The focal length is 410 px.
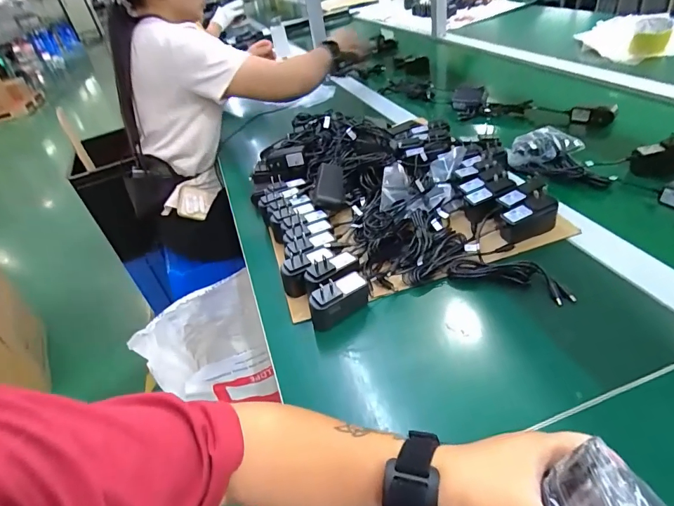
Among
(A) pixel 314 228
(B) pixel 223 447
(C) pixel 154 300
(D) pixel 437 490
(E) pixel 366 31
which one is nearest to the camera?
(D) pixel 437 490

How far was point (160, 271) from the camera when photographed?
1.49 metres

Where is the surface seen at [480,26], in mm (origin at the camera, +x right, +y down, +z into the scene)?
(578, -914, 1663)

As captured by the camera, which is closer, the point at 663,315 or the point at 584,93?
the point at 663,315

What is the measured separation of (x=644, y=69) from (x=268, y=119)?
902mm

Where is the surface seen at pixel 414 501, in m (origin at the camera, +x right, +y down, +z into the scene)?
(0.050, 0.159, 0.264)

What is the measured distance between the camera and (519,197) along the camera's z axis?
0.55 meters

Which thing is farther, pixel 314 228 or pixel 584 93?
pixel 584 93

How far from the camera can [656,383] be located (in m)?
0.37

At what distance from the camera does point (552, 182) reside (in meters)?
0.65

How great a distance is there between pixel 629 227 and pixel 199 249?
98.8 centimetres

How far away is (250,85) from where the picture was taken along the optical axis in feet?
3.05

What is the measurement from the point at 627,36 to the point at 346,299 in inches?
43.46

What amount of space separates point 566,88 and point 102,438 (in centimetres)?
122.2

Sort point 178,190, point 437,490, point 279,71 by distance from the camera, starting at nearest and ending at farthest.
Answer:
point 437,490, point 279,71, point 178,190

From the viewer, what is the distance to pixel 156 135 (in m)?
0.94

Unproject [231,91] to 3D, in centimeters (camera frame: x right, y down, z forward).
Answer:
(-23.6, -35.8, 90.1)

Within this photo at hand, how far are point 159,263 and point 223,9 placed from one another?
1169mm

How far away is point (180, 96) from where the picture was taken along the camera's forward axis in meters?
0.90

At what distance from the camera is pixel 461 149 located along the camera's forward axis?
65.5 cm

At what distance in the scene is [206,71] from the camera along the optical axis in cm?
85.8

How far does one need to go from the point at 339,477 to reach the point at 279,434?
0.06 meters

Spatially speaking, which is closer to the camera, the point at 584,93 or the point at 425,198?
the point at 425,198
